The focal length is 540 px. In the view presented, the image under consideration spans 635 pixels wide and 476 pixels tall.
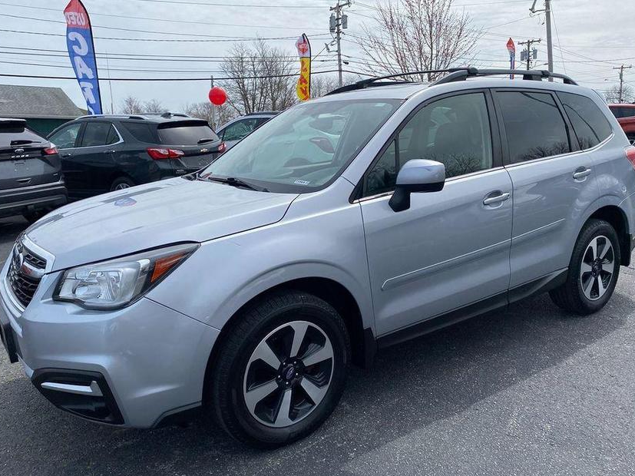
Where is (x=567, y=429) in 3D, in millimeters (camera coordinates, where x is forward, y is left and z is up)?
(2690, -1244, -952)

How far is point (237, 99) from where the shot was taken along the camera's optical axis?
59261 millimetres

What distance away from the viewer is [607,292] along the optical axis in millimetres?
4153

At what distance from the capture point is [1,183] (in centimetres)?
697

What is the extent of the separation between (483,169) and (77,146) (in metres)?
7.92

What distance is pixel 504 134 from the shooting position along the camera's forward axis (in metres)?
3.45

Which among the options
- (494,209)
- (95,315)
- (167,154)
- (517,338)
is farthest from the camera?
(167,154)

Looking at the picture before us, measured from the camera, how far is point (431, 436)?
2.67m

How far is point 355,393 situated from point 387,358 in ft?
1.65

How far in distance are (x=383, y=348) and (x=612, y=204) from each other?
2.25 metres

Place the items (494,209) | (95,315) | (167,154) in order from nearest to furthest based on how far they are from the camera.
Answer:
1. (95,315)
2. (494,209)
3. (167,154)

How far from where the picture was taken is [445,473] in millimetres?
2402

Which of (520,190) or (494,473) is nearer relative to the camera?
(494,473)

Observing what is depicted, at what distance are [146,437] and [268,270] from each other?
116cm

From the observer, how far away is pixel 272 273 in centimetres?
239

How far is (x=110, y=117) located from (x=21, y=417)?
22.4 ft

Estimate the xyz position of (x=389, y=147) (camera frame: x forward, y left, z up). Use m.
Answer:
(2.91, -0.39, 0.49)

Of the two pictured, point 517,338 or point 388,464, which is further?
point 517,338

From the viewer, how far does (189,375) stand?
225 cm

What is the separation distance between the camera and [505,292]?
3.42 meters

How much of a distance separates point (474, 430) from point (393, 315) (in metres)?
0.69

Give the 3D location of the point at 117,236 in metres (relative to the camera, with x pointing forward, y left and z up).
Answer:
(2.36, 0.88, 0.01)

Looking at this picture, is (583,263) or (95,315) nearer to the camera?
(95,315)
